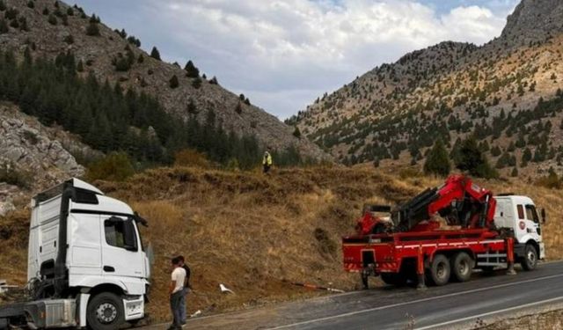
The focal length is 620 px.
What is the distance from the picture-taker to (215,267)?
21.3m

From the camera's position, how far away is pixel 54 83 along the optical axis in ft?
204

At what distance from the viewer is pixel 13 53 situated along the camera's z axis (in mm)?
71750

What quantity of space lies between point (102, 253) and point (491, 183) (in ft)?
123

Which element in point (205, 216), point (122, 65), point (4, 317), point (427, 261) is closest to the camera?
point (4, 317)

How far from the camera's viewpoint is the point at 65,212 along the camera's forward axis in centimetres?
1418

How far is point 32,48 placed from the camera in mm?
75312

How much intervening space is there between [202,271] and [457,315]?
9.60 meters

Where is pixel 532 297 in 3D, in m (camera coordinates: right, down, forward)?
(6.39, 3.38, 15.73)

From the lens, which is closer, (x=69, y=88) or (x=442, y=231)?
(x=442, y=231)

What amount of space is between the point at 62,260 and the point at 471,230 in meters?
13.3

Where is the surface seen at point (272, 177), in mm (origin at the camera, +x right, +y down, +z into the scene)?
(-471, 628, 31500)

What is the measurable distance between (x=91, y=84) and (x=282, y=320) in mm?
60088

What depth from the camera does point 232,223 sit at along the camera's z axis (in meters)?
25.1

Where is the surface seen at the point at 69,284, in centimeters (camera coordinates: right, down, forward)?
(-469, 265, 1370)

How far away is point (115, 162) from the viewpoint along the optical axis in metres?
38.8

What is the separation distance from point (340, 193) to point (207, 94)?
49.2m

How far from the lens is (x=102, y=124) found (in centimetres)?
5653

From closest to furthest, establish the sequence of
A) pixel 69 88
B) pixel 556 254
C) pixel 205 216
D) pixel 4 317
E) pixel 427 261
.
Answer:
pixel 4 317 → pixel 427 261 → pixel 205 216 → pixel 556 254 → pixel 69 88

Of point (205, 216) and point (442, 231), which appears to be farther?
point (205, 216)

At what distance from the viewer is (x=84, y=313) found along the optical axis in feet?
45.0

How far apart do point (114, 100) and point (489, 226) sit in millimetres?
52213

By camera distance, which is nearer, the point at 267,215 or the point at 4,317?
the point at 4,317
